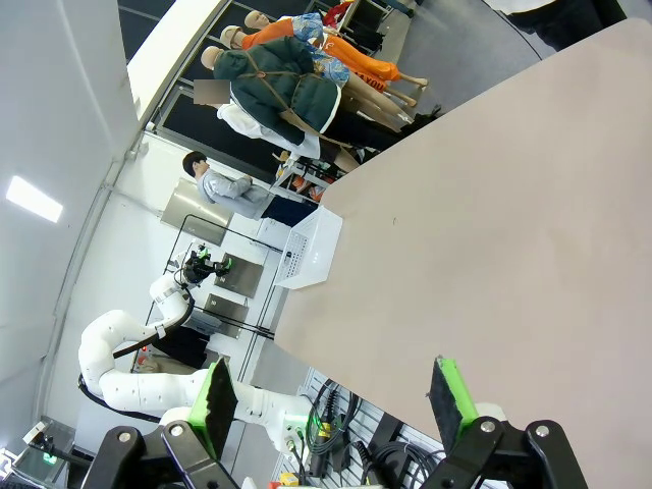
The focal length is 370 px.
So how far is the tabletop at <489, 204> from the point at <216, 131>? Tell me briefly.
Estimated: 4.19 metres.
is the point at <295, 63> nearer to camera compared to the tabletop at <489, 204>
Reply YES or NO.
NO
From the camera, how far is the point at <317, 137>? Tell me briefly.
It's 2.43 metres away.
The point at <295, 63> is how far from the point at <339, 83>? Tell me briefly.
Roughly 0.37 metres in a straight line.
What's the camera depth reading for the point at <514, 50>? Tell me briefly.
The depth is 1.93 metres.
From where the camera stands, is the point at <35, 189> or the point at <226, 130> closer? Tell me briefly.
It looks like the point at <35, 189> is nearer.
